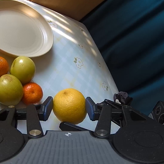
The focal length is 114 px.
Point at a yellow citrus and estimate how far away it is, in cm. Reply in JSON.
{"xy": [69, 106], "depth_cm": 14.4}
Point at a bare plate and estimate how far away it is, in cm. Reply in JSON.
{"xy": [14, 30], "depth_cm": 23.2}
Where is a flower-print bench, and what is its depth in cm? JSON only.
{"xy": [70, 60], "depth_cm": 33.8}
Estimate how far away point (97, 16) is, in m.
0.575
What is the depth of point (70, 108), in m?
0.143
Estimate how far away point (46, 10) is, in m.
0.394
